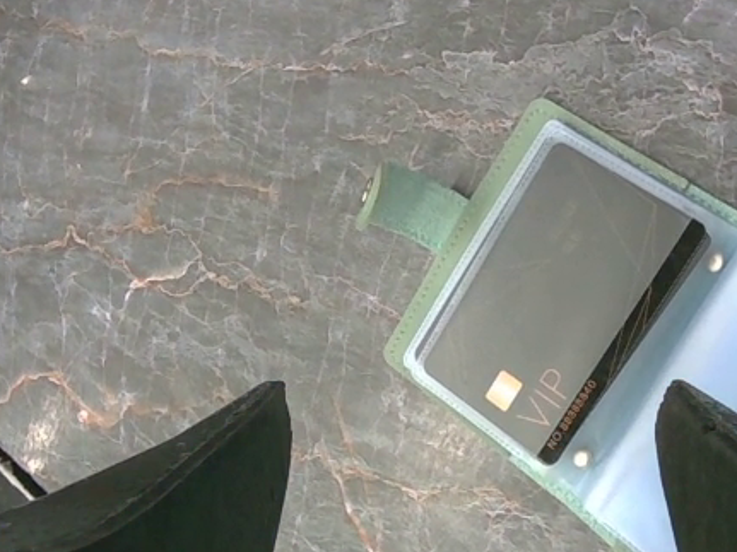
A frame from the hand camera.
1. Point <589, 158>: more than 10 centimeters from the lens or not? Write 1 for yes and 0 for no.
1
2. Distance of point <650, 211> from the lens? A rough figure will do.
21 centimeters.
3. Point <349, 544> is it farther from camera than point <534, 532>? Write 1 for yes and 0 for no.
1
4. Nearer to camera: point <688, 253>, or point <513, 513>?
Point <688, 253>.
